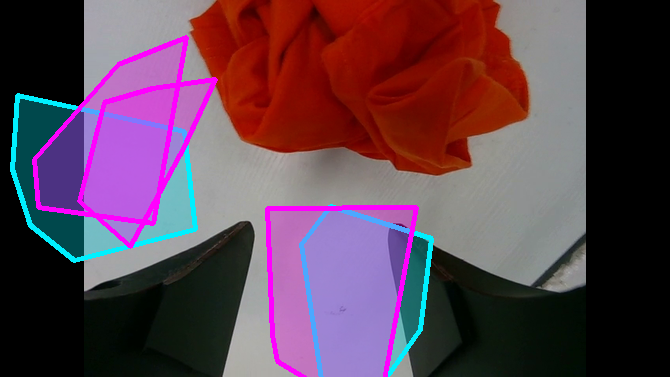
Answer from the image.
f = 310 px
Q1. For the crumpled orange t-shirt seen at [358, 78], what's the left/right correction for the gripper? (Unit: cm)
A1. Compared with the fingertips, the crumpled orange t-shirt seen at [358, 78] sits off to the side by 2.1 centimetres to the right.

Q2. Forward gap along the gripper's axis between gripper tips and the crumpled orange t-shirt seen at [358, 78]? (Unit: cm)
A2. The along-axis distance from the fingertips to the crumpled orange t-shirt seen at [358, 78] works out to 8.0 centimetres.

